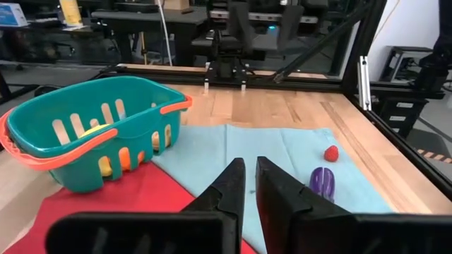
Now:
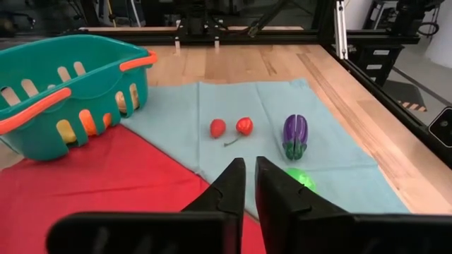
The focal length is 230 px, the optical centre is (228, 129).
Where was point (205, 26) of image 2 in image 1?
[234, 70]
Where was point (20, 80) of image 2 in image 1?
[70, 114]
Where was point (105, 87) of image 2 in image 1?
[145, 128]
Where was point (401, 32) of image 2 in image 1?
[425, 87]
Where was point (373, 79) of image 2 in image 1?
[397, 130]
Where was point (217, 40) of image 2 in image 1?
[243, 84]
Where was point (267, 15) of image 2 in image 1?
[294, 63]
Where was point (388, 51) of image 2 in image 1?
[411, 105]
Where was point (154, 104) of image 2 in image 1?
[183, 143]
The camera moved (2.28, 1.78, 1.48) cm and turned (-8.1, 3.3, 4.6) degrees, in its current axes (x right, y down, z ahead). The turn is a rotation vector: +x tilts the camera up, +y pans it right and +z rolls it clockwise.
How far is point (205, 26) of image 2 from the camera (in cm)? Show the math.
In image 1: (234, 70)
Lens distortion: small
Without the rotation = (234, 70) rotated by (8.1, -3.3, -4.6) degrees = (214, 34)
Disparity in x = 214 − 205 = 9 px, too small to triangulate
Depth ≈ 63.2 cm
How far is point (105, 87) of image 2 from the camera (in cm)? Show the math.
In image 1: (145, 128)
Lens distortion: small
Without the rotation = (145, 128) rotated by (8.1, -3.3, -4.6) degrees = (128, 102)
Disparity in x = 128 − 105 = 23 px
Pixels from centre = 128 − 228 = -100 px
Depth = (focal length × move right − pixels from centre × move ahead) / disparity = (230 × 2.28 − (-100) × 1.48) / 23 = (524.4 − (-148)) / 23 = 672.4 / 23 = 29.2 cm
